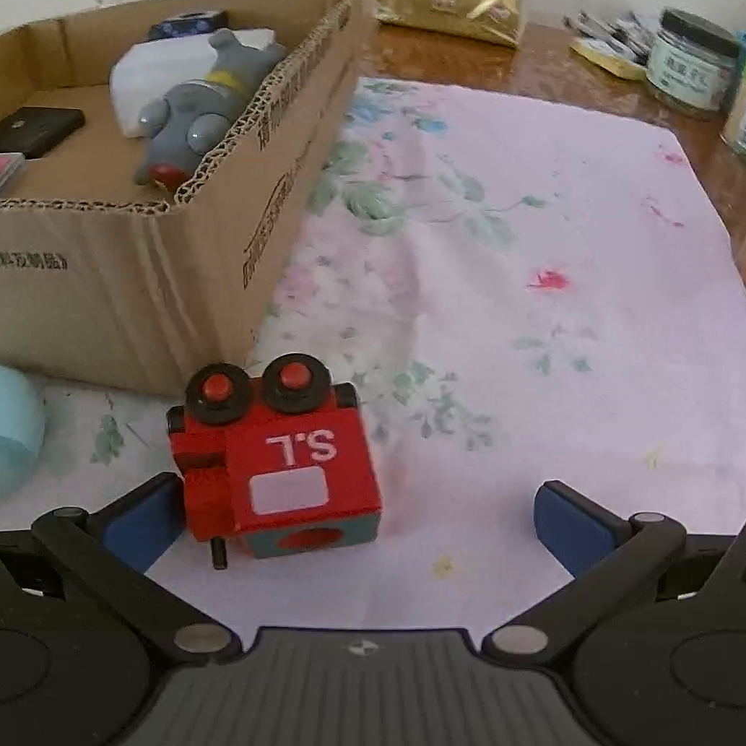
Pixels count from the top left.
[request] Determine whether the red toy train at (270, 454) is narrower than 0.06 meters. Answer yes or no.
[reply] yes
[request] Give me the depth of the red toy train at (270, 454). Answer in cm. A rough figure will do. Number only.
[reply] 13
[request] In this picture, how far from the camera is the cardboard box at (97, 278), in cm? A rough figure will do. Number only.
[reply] 12
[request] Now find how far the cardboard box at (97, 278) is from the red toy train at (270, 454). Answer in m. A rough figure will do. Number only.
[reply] 0.06
